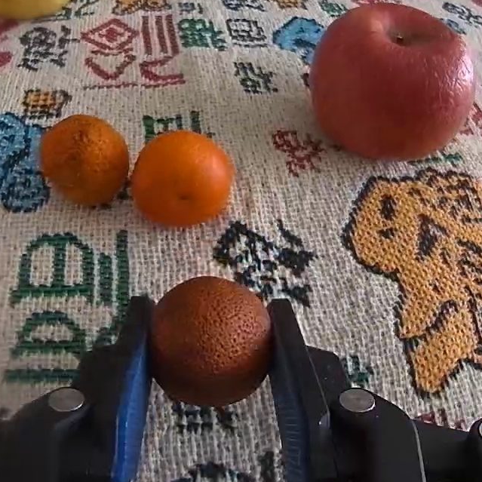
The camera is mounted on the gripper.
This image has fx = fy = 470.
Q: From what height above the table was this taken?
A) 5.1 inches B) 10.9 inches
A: A) 5.1 inches
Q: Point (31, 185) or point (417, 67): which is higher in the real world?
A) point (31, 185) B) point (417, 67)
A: B) point (417, 67)
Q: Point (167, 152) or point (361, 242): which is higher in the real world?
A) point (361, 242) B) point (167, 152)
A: B) point (167, 152)
